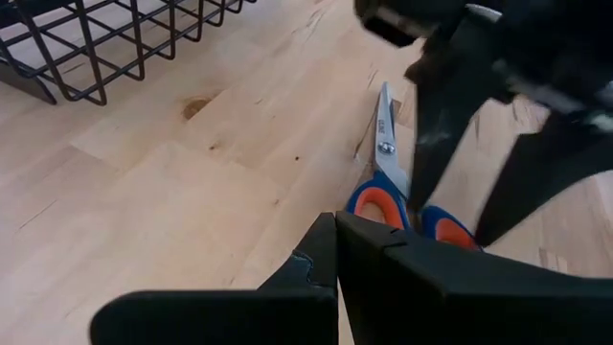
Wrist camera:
Which sits closer to the camera, the spot at <158, 54> or the spot at <66, 209>, in this frame?
spot at <66, 209>
Which sits closer to the camera, the spot at <458, 49> or the spot at <217, 17>, in this frame?
spot at <458, 49>
Which sits closer to the camera, the spot at <183, 317> or the spot at <521, 180>, in this frame?
spot at <183, 317>
What distance is the spot at <341, 330> from the camera at, in cm?
13.6
Calculate the distance from the spot at <521, 180> to the spot at <217, 17>. (Unit: cm)
30.0
